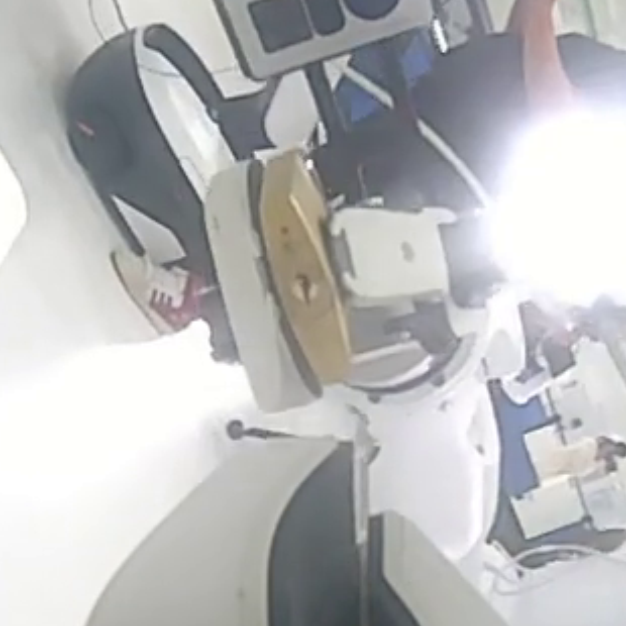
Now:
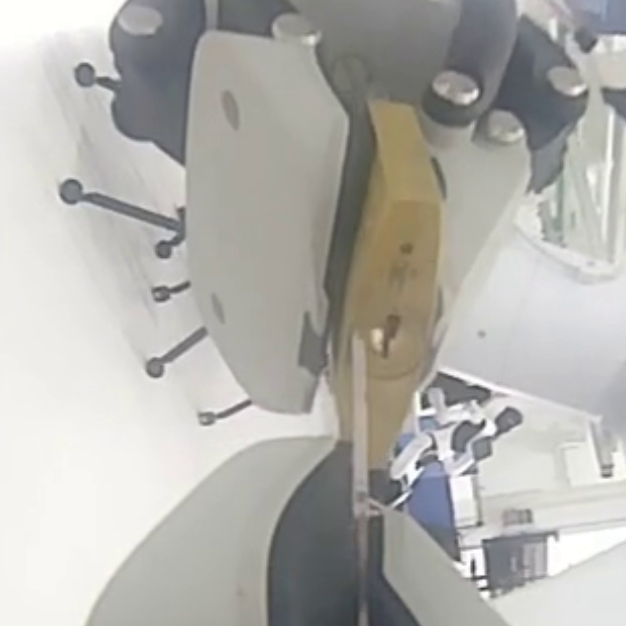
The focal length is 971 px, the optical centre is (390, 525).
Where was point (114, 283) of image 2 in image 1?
hidden
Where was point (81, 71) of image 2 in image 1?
[236, 427]
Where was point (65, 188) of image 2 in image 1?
hidden
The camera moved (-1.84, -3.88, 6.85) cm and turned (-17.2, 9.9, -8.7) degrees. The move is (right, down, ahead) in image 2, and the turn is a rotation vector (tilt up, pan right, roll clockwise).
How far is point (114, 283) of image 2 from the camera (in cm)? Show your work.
Match in image 1: hidden, so can't triangulate
Estimated depth ≈ 261.2 cm
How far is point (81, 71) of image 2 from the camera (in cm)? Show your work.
Match in image 1: (236, 427)
Lens distortion: too large to triangulate
Estimated depth ≈ 254.3 cm
